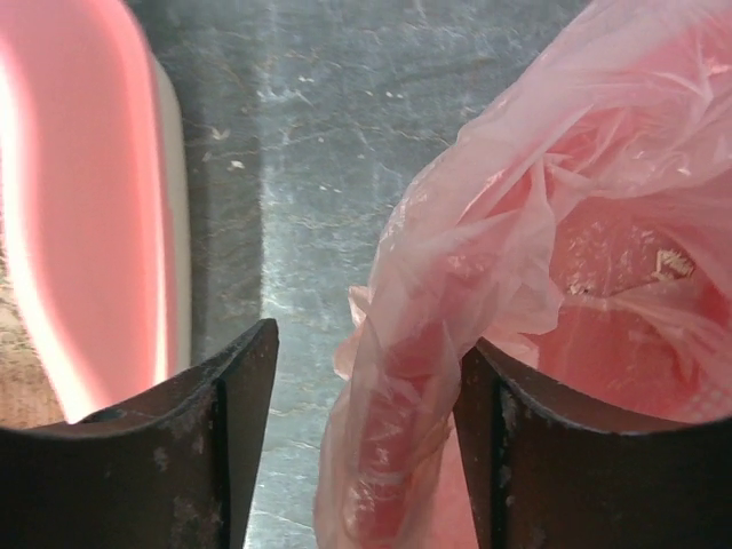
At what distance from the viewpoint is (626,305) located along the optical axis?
20.3cm

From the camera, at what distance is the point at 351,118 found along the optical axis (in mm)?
306

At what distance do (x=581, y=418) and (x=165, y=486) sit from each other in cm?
6.4

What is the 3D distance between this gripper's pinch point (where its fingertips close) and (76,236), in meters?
0.15

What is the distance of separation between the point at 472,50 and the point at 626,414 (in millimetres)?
279

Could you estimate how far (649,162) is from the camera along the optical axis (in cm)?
17.5

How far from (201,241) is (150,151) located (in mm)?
99

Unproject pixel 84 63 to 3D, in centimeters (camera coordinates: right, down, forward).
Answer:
(-13.3, -10.1, 21.0)

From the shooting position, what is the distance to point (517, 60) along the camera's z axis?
289 millimetres

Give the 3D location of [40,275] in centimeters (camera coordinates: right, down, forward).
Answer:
(-14.4, 0.0, 19.6)

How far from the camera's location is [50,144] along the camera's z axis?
0.638ft

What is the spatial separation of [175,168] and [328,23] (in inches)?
5.51

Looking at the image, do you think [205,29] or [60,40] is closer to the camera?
[60,40]

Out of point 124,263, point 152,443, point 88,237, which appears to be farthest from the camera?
point 124,263

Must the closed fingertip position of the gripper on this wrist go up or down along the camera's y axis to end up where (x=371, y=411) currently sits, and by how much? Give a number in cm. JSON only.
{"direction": "down", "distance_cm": 2.2}

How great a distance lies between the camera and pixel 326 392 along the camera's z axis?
0.34 metres

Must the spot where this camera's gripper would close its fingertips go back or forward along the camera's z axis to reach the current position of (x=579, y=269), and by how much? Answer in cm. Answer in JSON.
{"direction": "forward", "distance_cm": 5.2}

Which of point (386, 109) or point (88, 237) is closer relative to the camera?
point (88, 237)

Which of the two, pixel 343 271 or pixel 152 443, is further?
pixel 343 271

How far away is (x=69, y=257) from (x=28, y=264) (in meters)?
0.02

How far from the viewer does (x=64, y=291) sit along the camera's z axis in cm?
20.7

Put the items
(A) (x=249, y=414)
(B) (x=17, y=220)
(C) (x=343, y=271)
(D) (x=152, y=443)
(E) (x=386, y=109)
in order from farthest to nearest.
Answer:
(C) (x=343, y=271) > (E) (x=386, y=109) > (B) (x=17, y=220) > (A) (x=249, y=414) > (D) (x=152, y=443)

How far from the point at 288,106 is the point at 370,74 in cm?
6.0

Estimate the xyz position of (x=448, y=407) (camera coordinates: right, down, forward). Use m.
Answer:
(0.025, 0.040, 0.134)

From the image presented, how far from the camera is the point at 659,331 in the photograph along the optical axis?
202 mm

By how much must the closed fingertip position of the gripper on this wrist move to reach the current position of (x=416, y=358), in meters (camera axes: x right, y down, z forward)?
(0.018, 0.006, -0.017)

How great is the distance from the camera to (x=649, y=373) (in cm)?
20.4
